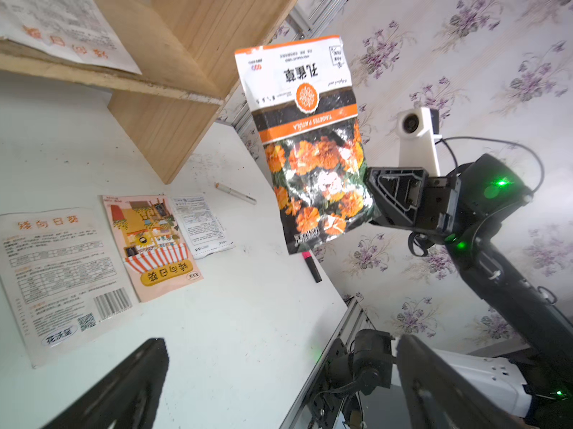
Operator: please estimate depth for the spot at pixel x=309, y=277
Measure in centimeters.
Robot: 68.8 cm
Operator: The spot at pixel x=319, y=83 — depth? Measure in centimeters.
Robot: 20.6 cm
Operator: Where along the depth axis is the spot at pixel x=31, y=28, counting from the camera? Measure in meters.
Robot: 0.184 m
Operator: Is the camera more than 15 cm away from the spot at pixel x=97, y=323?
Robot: yep
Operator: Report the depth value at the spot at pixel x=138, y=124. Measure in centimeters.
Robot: 47.7 cm
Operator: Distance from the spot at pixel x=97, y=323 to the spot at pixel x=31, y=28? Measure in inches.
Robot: 11.3 in
